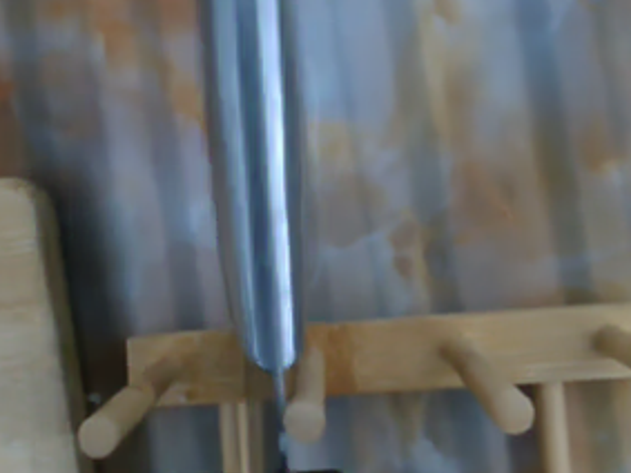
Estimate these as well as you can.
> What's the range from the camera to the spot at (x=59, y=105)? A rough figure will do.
32cm
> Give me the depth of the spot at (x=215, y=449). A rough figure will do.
32cm
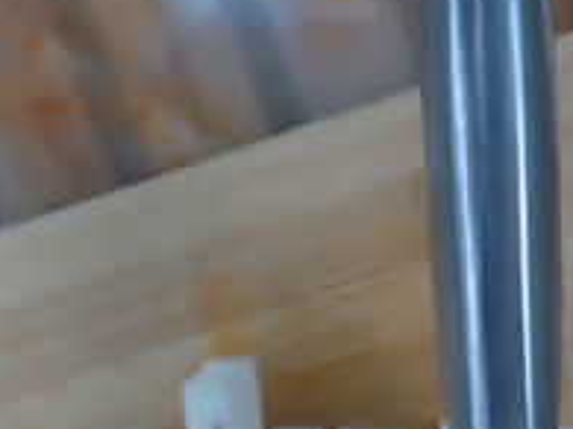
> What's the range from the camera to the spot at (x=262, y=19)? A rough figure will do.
34cm
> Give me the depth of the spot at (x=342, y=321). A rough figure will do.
32cm
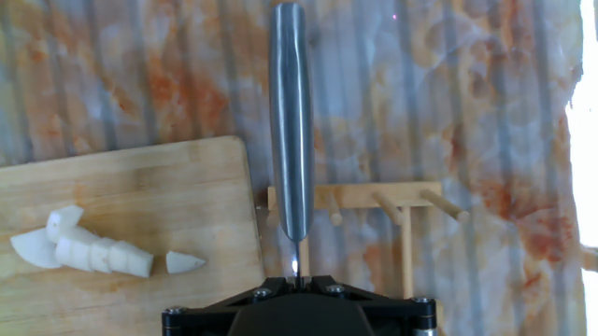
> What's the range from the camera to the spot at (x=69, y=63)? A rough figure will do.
39cm
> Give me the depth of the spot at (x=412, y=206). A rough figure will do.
40cm
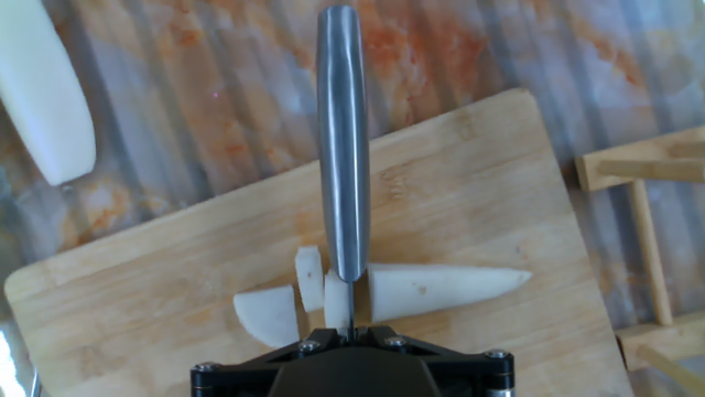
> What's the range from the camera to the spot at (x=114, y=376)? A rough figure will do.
31cm
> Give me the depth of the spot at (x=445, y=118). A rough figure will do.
30cm
